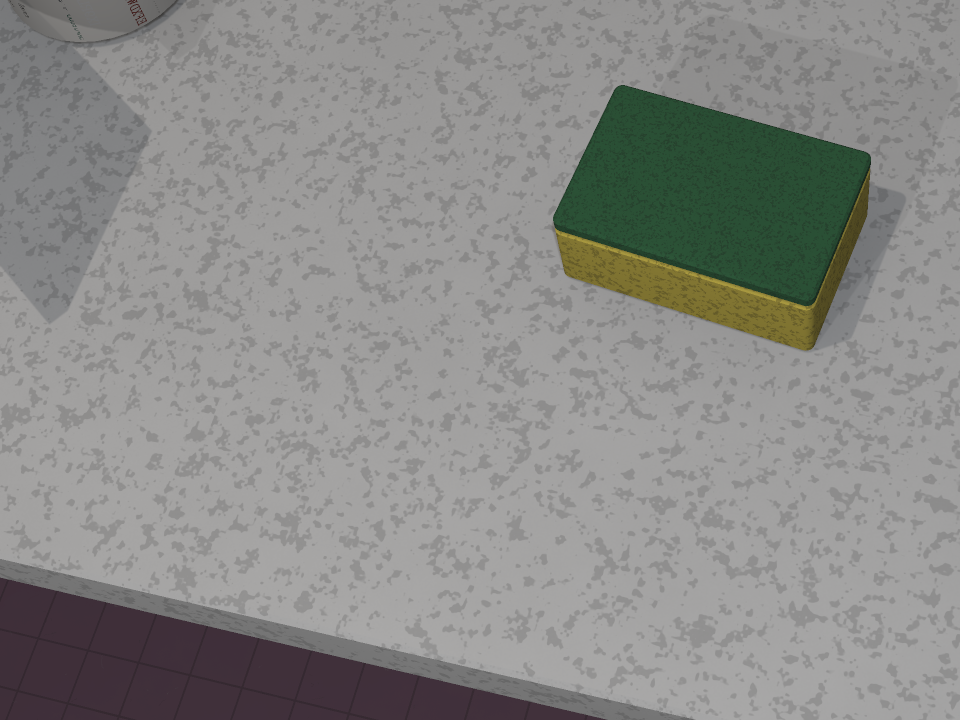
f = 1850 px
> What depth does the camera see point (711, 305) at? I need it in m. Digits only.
0.663
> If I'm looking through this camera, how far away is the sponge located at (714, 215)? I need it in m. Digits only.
0.650
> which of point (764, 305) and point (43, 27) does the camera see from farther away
point (43, 27)
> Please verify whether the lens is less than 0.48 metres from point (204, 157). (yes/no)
no
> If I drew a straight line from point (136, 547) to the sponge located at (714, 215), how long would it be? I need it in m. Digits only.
0.239
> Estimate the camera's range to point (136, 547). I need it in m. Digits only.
0.670
